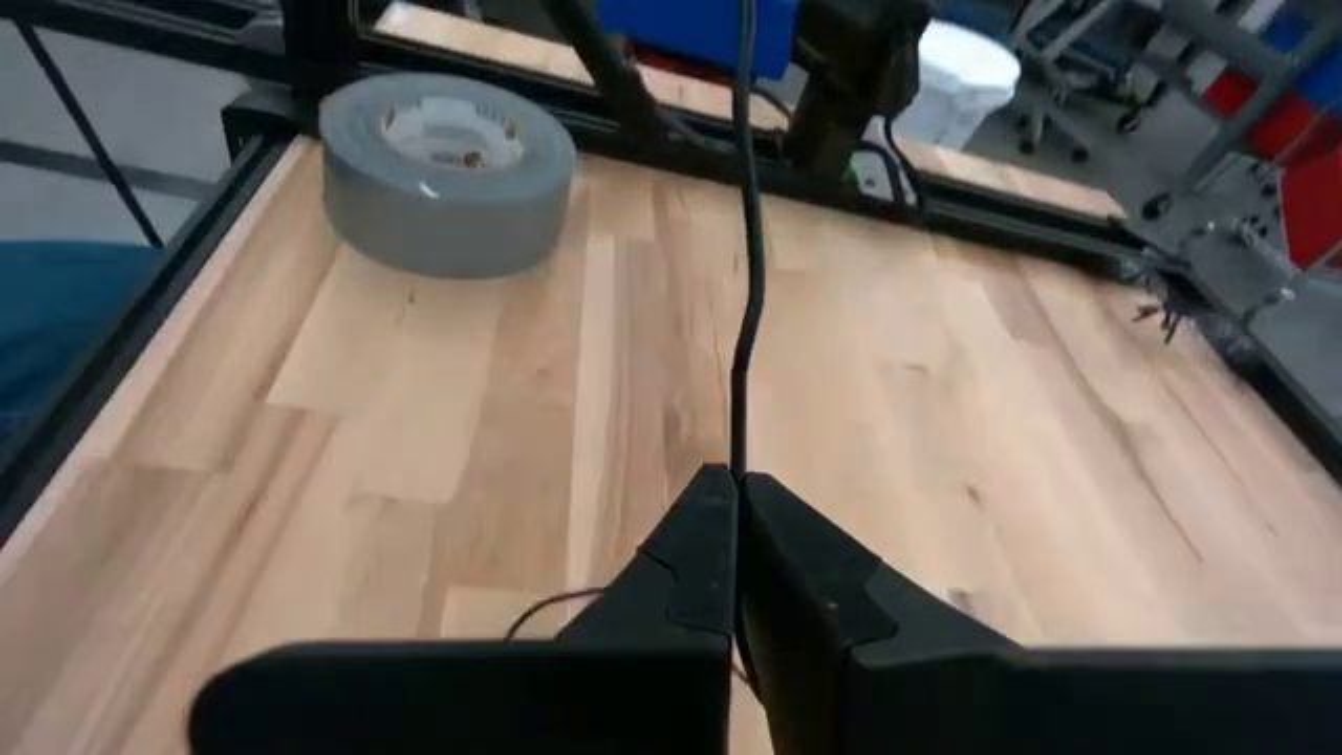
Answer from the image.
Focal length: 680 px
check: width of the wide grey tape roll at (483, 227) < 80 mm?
no
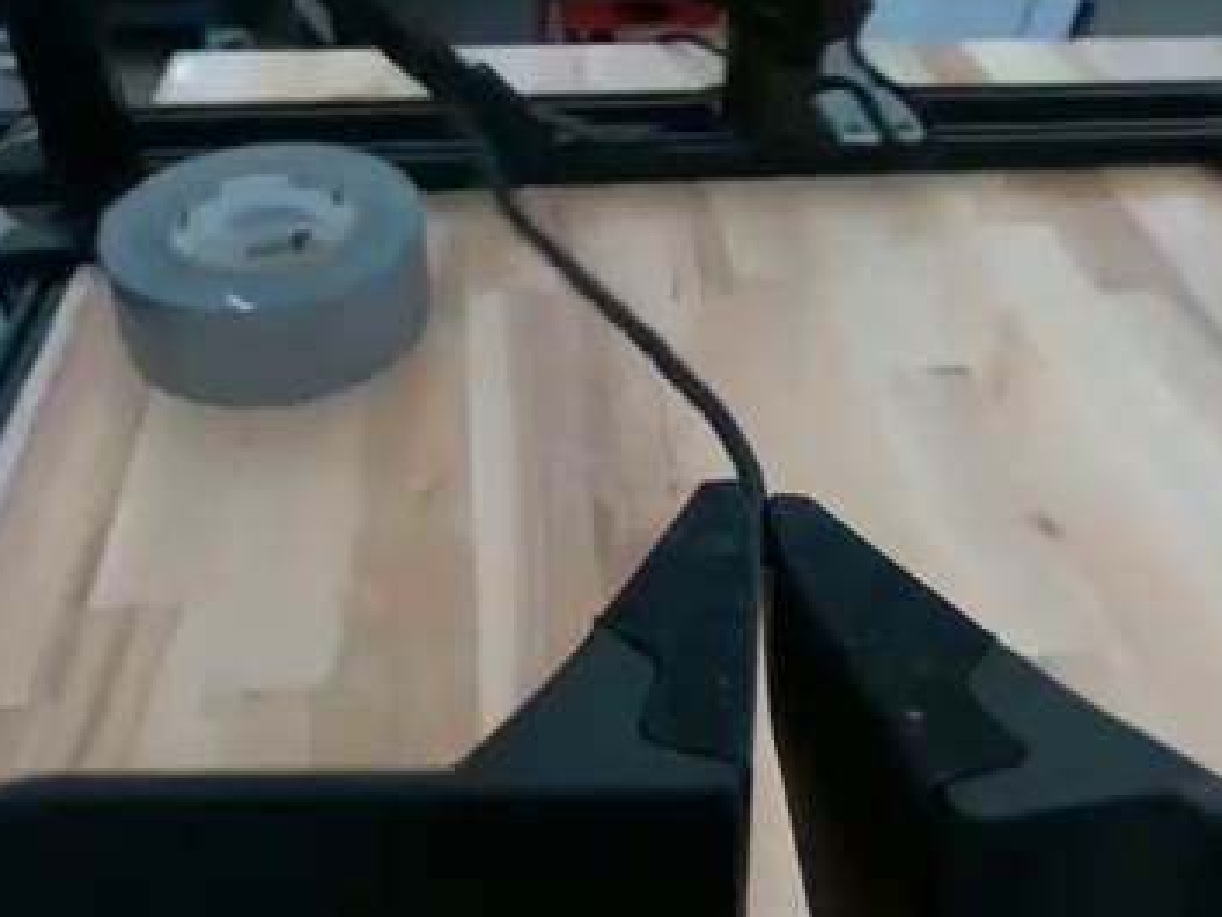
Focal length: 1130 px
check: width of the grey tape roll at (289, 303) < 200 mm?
yes
